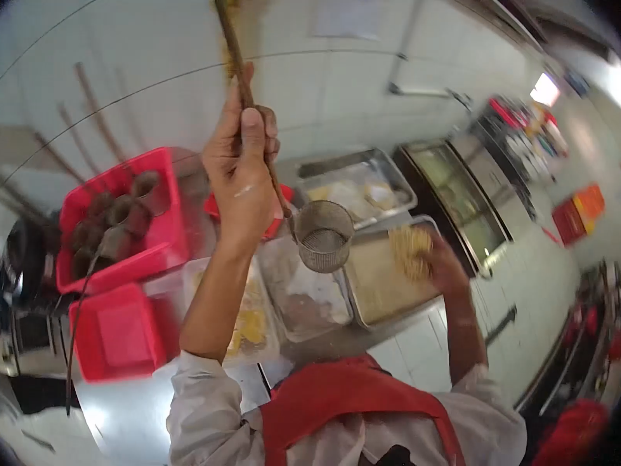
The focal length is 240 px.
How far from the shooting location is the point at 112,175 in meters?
0.489

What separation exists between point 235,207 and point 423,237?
0.333 meters

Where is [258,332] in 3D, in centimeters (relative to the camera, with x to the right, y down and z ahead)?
(-11.1, 21.7, 48.0)

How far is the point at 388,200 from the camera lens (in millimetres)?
696

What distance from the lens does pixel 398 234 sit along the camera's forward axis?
423mm

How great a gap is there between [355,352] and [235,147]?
2.037 ft

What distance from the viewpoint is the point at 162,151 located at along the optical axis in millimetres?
533

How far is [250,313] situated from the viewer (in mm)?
493

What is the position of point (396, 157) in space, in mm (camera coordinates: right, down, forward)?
(785, -672, 1989)

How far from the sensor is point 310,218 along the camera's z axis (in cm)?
47.5

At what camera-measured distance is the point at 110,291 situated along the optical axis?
0.444 meters

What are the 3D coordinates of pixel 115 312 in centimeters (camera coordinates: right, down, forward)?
(-50.5, 21.5, 44.2)

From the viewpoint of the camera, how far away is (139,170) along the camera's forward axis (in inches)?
20.54

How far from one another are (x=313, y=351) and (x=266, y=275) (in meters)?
0.238

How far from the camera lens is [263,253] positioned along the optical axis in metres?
0.565
